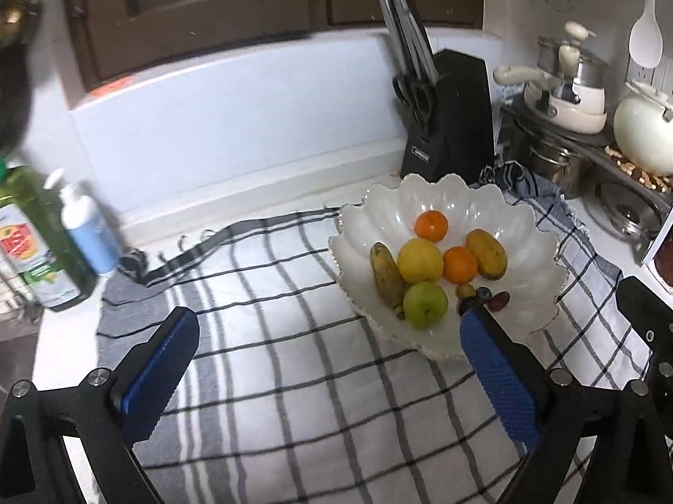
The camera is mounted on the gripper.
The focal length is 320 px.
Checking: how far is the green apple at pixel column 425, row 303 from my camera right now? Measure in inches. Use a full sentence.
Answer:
The range from the camera to the green apple at pixel column 425, row 303 is 12.3 inches.
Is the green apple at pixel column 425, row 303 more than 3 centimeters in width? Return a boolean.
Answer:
true
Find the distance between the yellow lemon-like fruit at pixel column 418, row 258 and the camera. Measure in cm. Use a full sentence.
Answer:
In camera coordinates, the yellow lemon-like fruit at pixel column 418, row 258 has a depth of 35.3 centimeters.
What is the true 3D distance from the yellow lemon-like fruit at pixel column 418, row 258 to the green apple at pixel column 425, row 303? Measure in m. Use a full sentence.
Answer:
The vector from the yellow lemon-like fruit at pixel column 418, row 258 to the green apple at pixel column 425, row 303 has a length of 0.058 meters.
